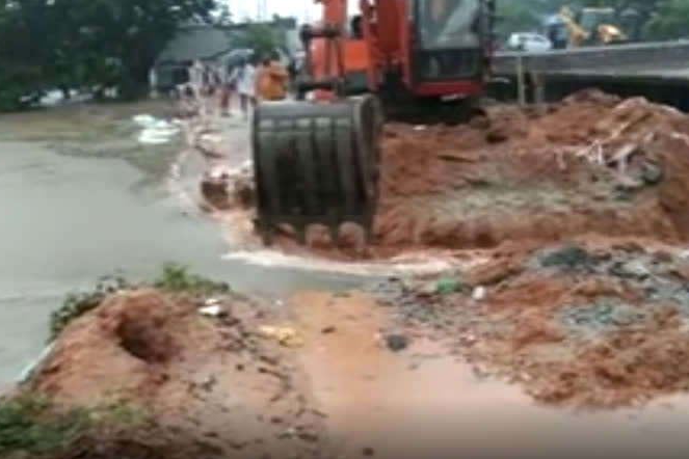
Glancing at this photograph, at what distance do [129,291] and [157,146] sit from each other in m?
14.9

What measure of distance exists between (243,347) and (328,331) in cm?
81

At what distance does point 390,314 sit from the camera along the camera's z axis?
28.7 feet

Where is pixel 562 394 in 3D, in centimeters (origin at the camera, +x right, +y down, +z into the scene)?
(116, 87, 681)

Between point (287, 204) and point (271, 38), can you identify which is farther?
point (271, 38)

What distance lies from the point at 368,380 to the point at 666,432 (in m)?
1.80

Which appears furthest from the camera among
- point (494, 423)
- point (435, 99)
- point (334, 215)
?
point (435, 99)

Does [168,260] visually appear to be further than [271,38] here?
No

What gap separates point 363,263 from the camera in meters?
10.8

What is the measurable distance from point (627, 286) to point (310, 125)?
276cm

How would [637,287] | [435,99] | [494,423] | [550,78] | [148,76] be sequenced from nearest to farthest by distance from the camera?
[494,423] < [637,287] < [435,99] < [550,78] < [148,76]

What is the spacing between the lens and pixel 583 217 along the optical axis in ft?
38.8

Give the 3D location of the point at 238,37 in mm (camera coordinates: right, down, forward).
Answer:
(-3814, -6898, 46112)

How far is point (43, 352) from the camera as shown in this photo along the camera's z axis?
8087 mm

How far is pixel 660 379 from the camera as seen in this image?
6.93 metres

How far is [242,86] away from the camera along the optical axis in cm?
2878

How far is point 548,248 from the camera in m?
9.30

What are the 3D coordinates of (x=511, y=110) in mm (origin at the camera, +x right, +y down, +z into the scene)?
(2140, -1522, 16374)

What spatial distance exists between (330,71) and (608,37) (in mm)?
24672

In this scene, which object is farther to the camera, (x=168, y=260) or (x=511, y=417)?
(x=168, y=260)

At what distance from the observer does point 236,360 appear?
7538 millimetres

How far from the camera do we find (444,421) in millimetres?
6609

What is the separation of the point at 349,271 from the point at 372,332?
83.8 inches
